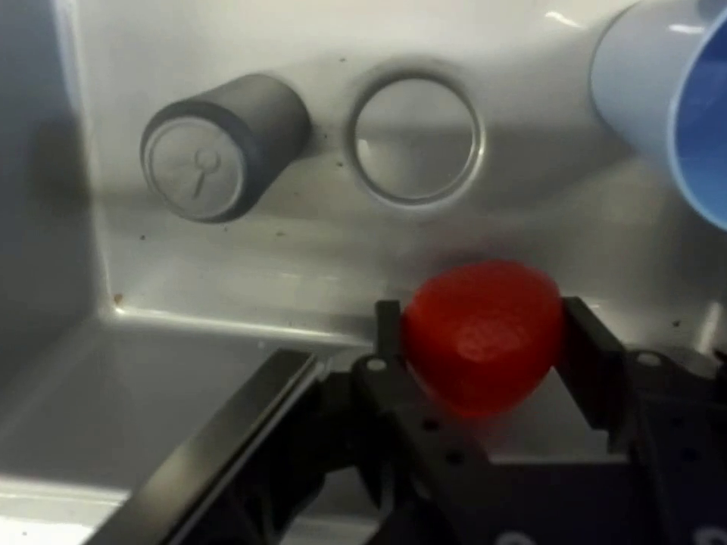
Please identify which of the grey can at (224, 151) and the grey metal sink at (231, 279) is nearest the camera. the grey can
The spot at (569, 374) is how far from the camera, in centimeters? 15.4 centimeters
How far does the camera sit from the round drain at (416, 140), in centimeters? 17.3 centimeters
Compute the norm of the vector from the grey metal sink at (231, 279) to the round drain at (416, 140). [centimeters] 8.1 centimeters
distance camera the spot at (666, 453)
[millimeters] 85 millimeters
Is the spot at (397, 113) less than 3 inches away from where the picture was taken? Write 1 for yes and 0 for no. 0
